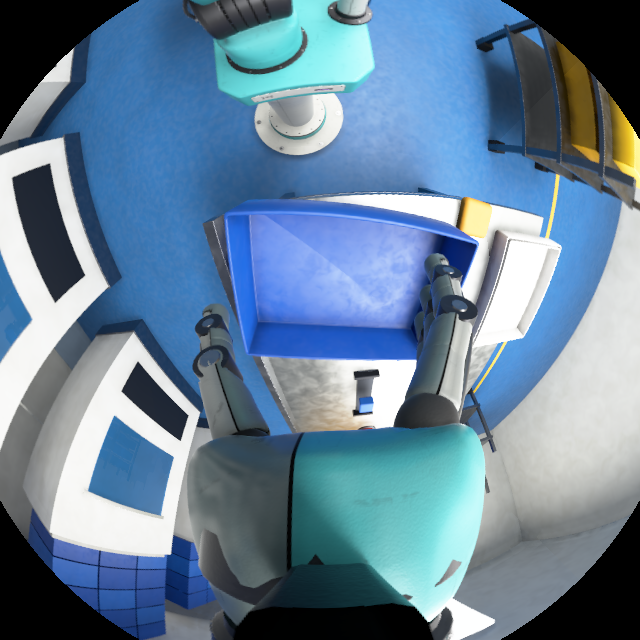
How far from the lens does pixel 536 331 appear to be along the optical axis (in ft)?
6.355

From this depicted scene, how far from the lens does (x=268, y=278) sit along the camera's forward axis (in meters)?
0.558

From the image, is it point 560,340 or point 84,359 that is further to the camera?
point 560,340

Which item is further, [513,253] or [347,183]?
[347,183]

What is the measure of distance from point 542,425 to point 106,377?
6.858 meters

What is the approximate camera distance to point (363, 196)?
43.5 centimetres

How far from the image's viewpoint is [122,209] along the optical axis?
105.7cm

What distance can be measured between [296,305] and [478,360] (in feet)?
2.779

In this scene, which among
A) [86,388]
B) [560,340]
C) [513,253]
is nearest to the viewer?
[513,253]

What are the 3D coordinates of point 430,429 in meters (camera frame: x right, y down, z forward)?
(0.021, 0.021, 0.035)

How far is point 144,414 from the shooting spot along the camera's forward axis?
1.560 metres

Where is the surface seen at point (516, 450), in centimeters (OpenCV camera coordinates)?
(481.8, 320.0, 319.9)

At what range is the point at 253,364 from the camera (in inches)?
83.58

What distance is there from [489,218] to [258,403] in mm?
2867

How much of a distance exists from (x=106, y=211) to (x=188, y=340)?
4.785 ft

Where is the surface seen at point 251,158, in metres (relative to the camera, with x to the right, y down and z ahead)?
(-0.396, -0.934, 1.000)

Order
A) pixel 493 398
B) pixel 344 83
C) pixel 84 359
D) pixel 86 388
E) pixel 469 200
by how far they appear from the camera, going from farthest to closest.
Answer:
1. pixel 493 398
2. pixel 84 359
3. pixel 86 388
4. pixel 469 200
5. pixel 344 83

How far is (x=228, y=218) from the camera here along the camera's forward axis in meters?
0.337

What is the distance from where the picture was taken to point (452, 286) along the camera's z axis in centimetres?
7.7

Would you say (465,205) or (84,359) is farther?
(84,359)

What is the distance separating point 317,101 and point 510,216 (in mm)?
1001

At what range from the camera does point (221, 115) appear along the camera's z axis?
796 mm

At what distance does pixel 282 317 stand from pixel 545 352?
4196 millimetres
